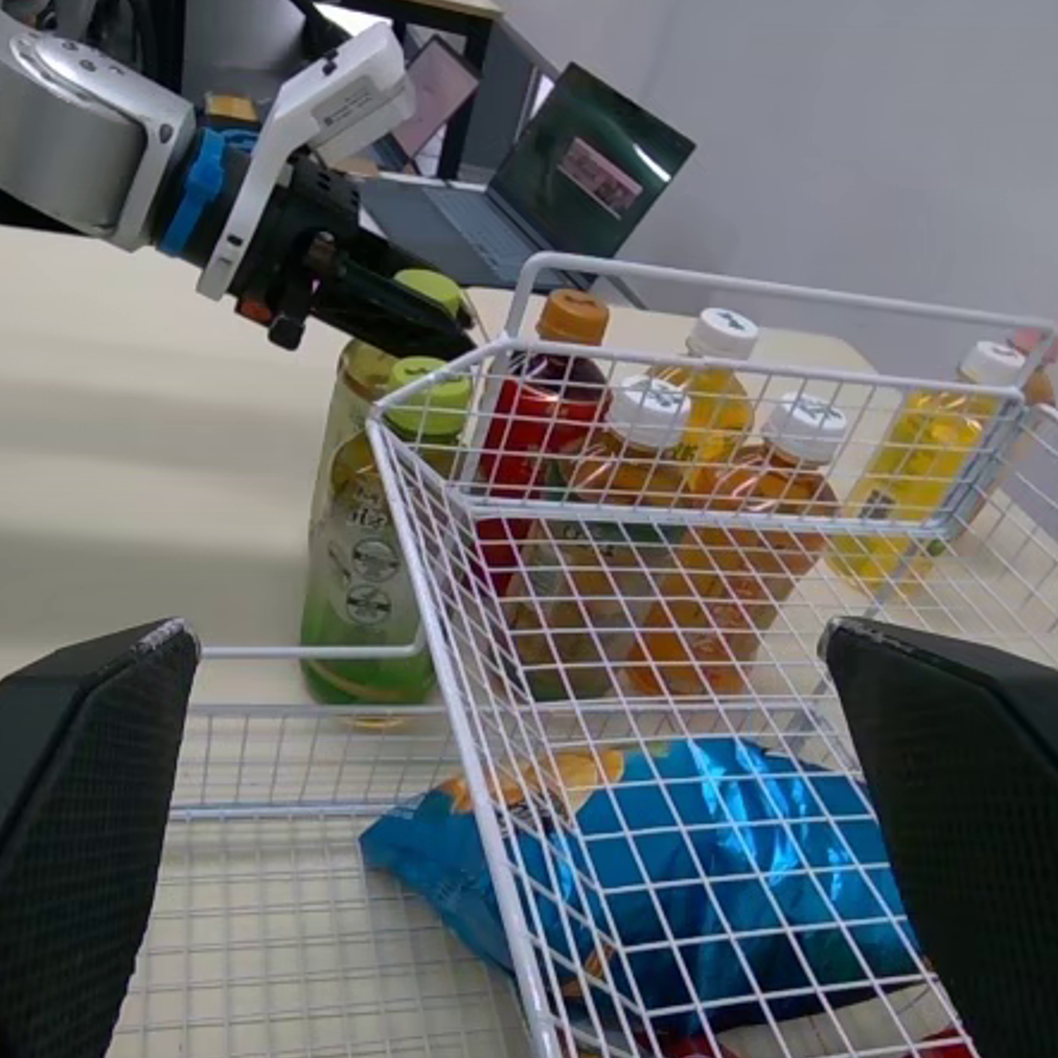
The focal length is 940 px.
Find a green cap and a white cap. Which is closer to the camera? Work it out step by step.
Green cap: pixel (438, 411), depth ≈ 26.3 cm
White cap: pixel (806, 426), depth ≈ 36.0 cm
Depths: 26.3 < 36.0
Closer: green cap
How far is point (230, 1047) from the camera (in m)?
0.274
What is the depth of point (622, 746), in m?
0.271
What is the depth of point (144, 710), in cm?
8.4
